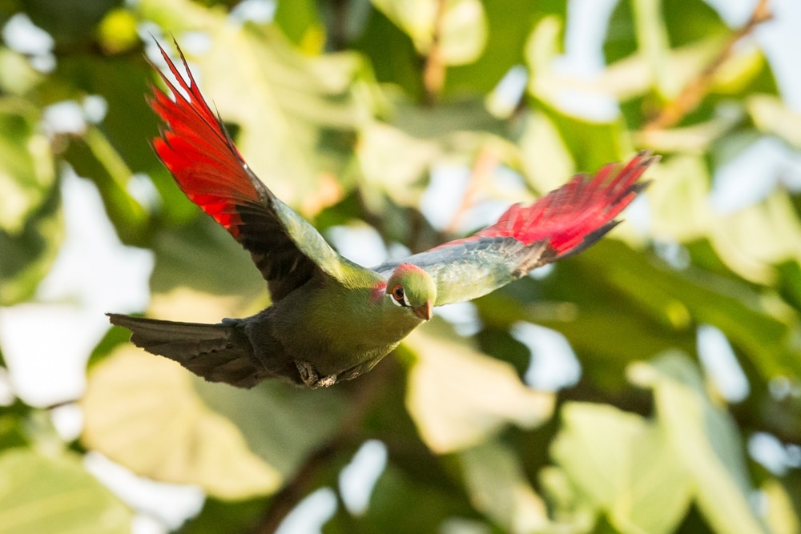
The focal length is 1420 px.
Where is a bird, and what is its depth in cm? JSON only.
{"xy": [331, 286], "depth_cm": 81.0}
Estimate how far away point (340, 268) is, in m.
0.801
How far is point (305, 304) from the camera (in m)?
0.822
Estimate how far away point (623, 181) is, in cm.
96.8
